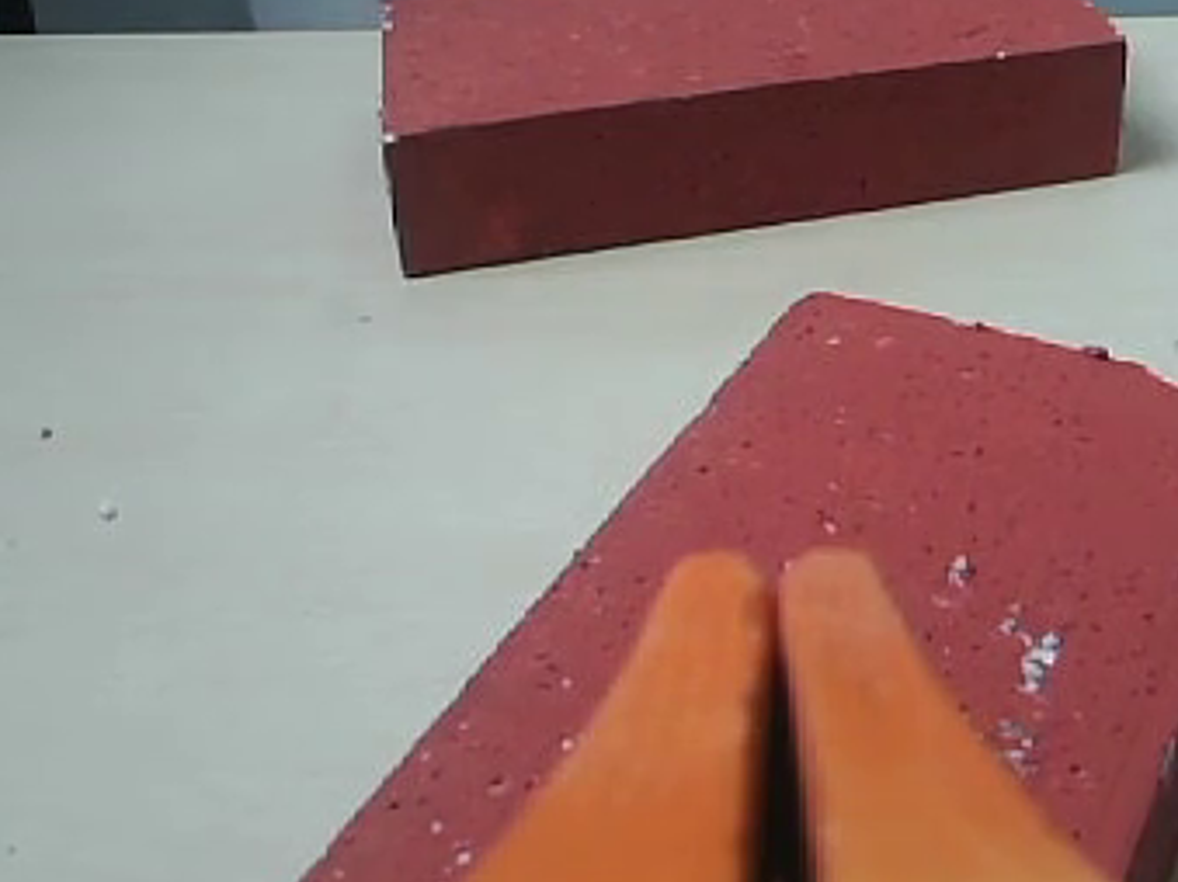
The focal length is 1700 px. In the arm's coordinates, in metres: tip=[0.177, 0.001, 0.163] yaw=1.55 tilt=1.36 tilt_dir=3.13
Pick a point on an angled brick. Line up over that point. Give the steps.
Angled brick: pixel (1040, 487)
Going straight down, the gripper lands: below the image
Gap right in the image ~ 0.056 m
Gap up in the image ~ 0.188 m
Image right, in the arm's axes = (cos(yaw), sin(yaw)) = (cos(1.55), sin(1.55)) = (0.021, 1.000)
Image up, in the arm's axes = (-sin(yaw), cos(yaw)) = (-1.000, 0.021)
Move = gap right * image right + gap up * image up = 0.056 * (0.021, 1.000) + 0.188 * (-1.000, 0.021) = (-0.187, 0.060) m
New position = tip + move = (0.177, 0.001) + (-0.187, 0.060) = (-0.010, 0.061) m
Distance to move = sqrt((-0.187)**2 + 0.060**2) = 0.196 m
Already lined up (within 0.02 m)? 0.196 >= 0.02, so no
